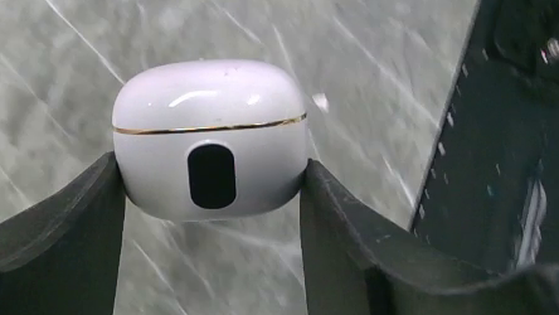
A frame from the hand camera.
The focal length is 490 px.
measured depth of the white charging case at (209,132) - 12.5 cm
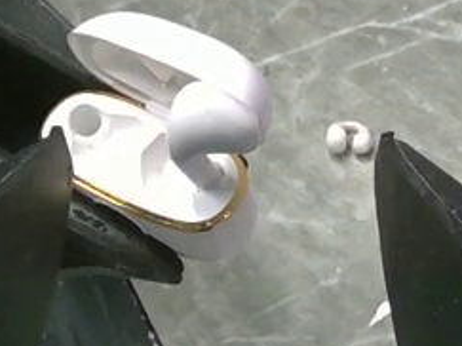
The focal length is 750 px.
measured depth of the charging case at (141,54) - 16.4 cm
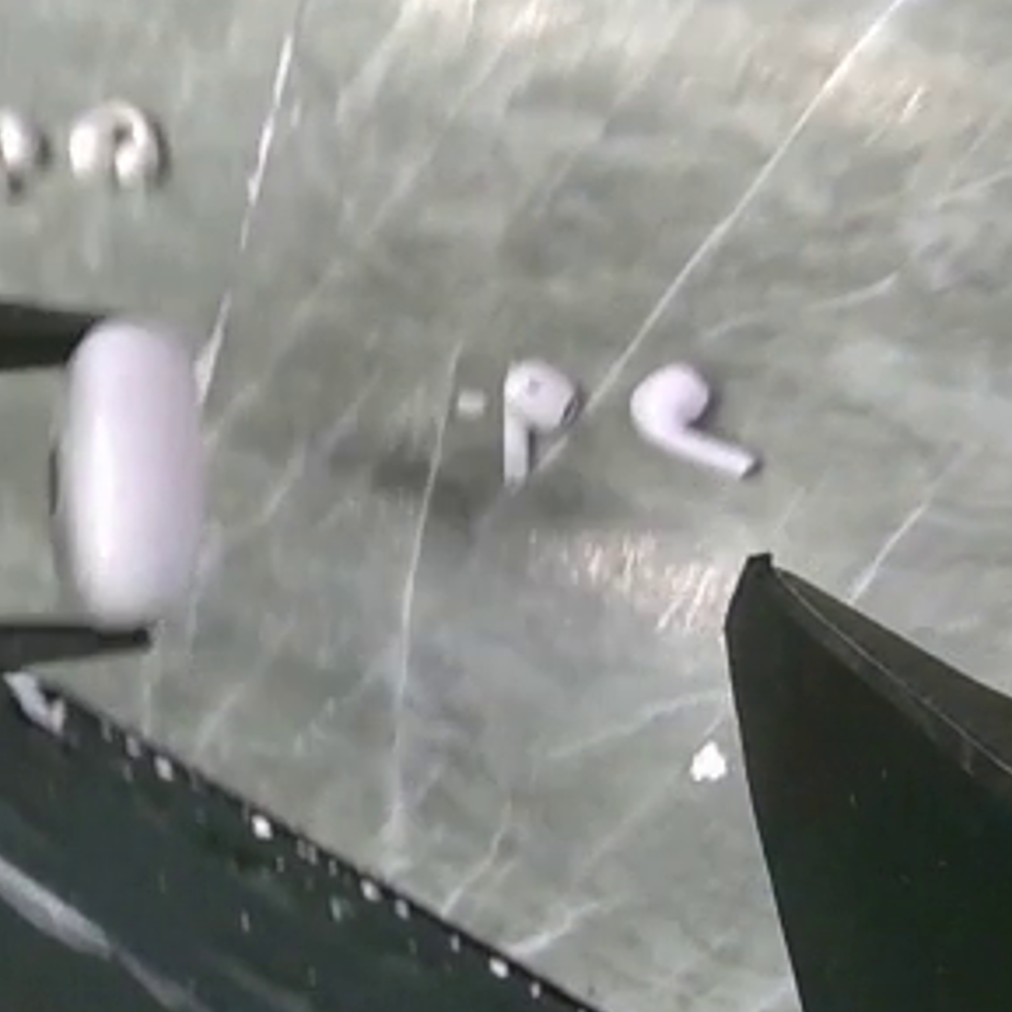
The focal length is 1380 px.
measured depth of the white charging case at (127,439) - 24.2 cm
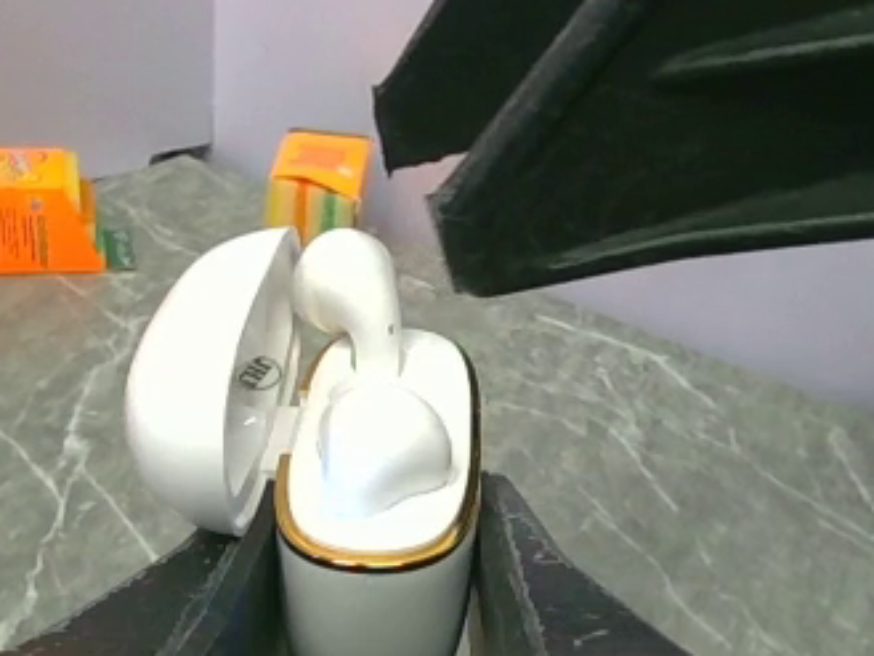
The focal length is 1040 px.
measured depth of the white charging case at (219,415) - 10.5 cm
